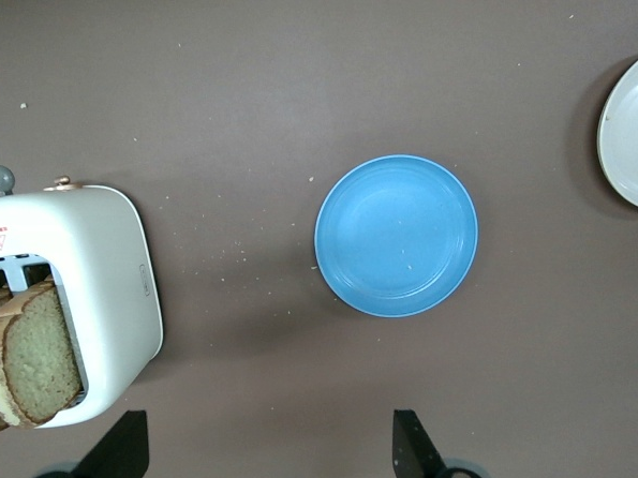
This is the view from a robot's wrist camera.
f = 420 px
1. How far up or down in the gripper frame must the TCP shift to be aligned with the toaster seen at column 103, row 269?
a: up: 35 mm
b: down: 35 mm
a
2. Along the approach direction, how far must the gripper still advance to reach the toaster seen at column 103, row 269?
a: 233 mm
b: 439 mm
a
3. L/R offset to the toaster seen at column 103, row 269 from the tips?
a: right: 175 mm
b: left: 175 mm
b
